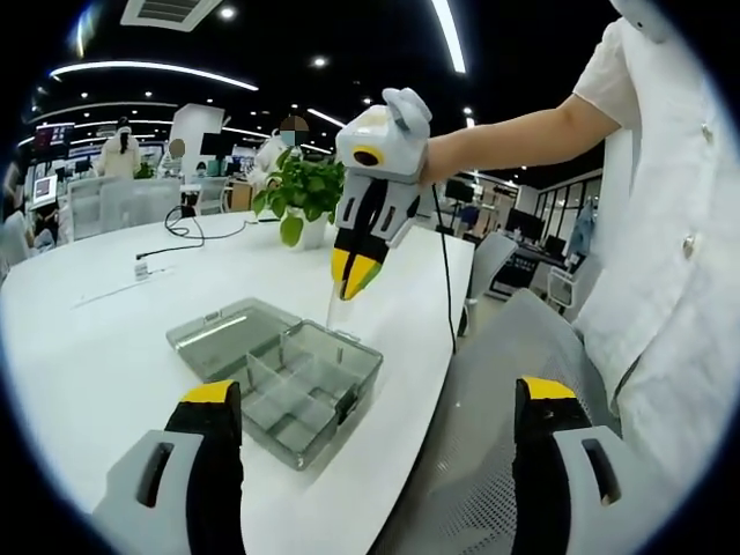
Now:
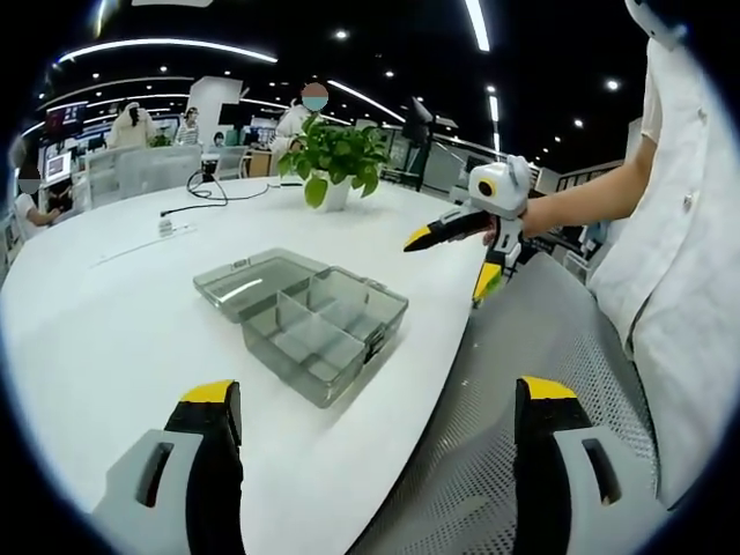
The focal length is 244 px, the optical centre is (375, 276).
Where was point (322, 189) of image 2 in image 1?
[297, 227]
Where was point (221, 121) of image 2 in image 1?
[203, 151]
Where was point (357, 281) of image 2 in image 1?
[330, 335]
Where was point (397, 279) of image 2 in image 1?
[371, 329]
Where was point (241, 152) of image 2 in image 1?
[222, 183]
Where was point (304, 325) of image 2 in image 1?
[274, 389]
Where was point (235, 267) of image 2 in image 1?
[207, 320]
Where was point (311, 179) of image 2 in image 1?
[286, 218]
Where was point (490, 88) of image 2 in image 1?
[467, 110]
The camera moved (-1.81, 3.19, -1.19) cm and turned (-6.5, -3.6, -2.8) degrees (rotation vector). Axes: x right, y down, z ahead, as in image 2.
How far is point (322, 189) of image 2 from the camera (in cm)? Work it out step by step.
Match in image 1: (297, 227)
Lens distortion: small
Without the rotation = (297, 227) rotated by (6.5, 3.6, 2.8) degrees = (315, 195)
Parallax in x = 315 - 322 = -7 px, too small to triangulate
Depth ≈ 68.2 cm
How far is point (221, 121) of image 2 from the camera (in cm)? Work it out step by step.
Match in image 1: (203, 151)
Lens distortion: too large to triangulate
Depth ≈ 266.6 cm
